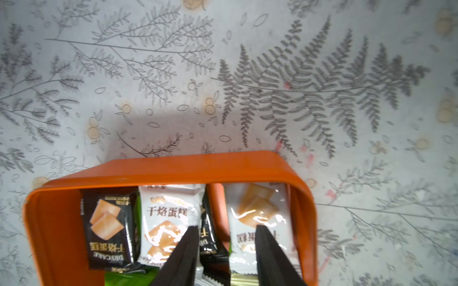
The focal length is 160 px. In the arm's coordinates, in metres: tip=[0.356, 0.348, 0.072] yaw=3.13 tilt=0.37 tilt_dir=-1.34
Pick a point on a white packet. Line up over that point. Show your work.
White packet: pixel (170, 203)
Going straight down, the gripper lands at: (230, 215)
Error right in the image ~ -0.044 m
Error up in the image ~ 0.006 m
Image right, in the arm's axes = (cos(yaw), sin(yaw)) = (cos(3.13), sin(3.13)) = (-1.000, 0.012)
Image up, in the arm's axes = (-sin(yaw), cos(yaw)) = (-0.012, -1.000)
Move = error right * image right + error up * image up = -0.044 * (-1.000, 0.012) + 0.006 * (-0.012, -1.000) = (0.044, -0.007) m
Goal = tip + move = (0.356, 0.348) + (0.044, -0.007) = (0.400, 0.341) m
Length of the move = sqrt(0.044**2 + (-0.007)**2) = 0.045 m
Lined up to begin with (within 0.02 m)? 0.045 >= 0.02, so no
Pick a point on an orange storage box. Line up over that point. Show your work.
Orange storage box: pixel (53, 222)
Going straight down, the gripper lands at: (230, 215)
Error right in the image ~ -0.124 m
Error up in the image ~ -0.004 m
Image right, in the arm's axes = (cos(yaw), sin(yaw)) = (cos(3.13), sin(3.13)) = (-1.000, 0.012)
Image up, in the arm's axes = (-sin(yaw), cos(yaw)) = (-0.012, -1.000)
Move = error right * image right + error up * image up = -0.124 * (-1.000, 0.012) + (-0.004) * (-0.012, -1.000) = (0.124, 0.003) m
Goal = tip + move = (0.356, 0.348) + (0.124, 0.003) = (0.480, 0.351) m
Length of the move = sqrt(0.124**2 + 0.003**2) = 0.124 m
Lined up to begin with (within 0.02 m)? 0.124 >= 0.02, so no
